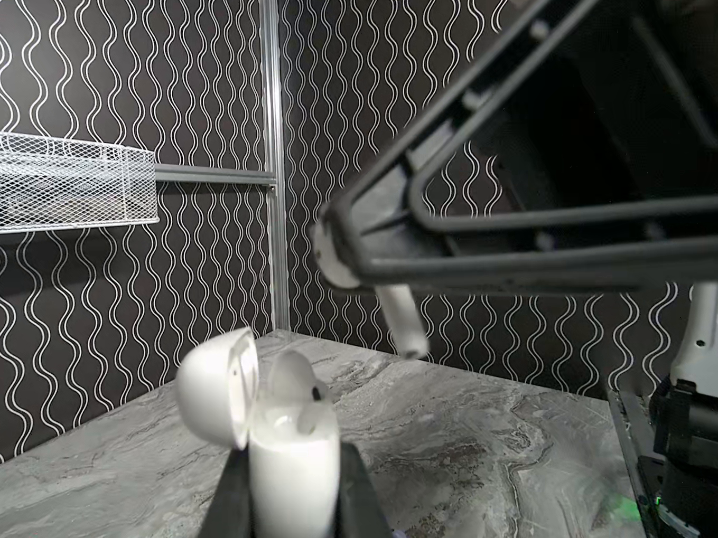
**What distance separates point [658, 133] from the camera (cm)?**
7.4 centimetres

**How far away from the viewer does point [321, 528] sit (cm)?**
7.1 centimetres

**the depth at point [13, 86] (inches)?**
17.3 inches

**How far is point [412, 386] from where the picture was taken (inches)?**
27.5 inches

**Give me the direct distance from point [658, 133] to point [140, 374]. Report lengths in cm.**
78.0 centimetres

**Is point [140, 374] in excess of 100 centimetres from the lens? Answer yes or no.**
No

